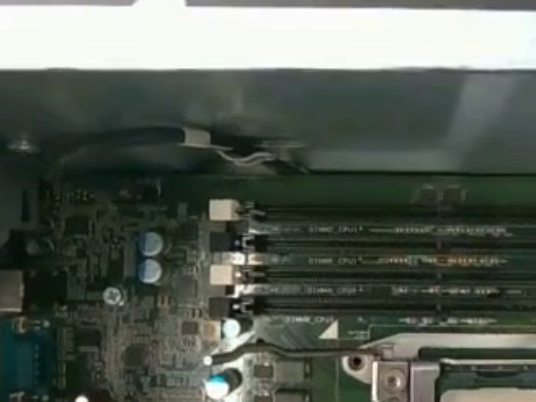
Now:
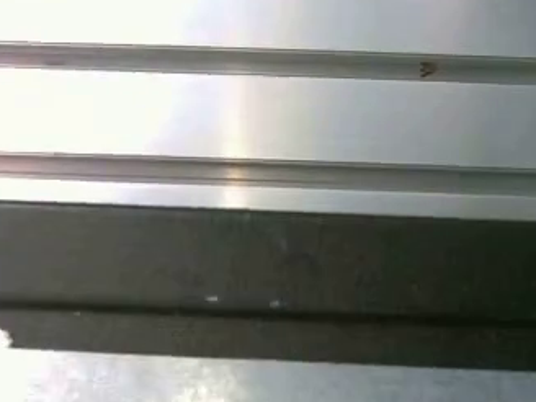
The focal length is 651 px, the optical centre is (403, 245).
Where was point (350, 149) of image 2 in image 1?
hidden
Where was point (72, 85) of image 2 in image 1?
out of view
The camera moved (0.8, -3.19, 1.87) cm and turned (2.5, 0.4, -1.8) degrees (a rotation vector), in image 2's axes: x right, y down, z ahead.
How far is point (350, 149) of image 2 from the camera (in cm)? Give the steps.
In image 1: hidden, so can't triangulate
Depth by eye ≈ 23.5 cm
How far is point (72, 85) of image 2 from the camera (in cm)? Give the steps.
In image 1: out of view, so can't triangulate
Depth by eye ≈ 23.2 cm
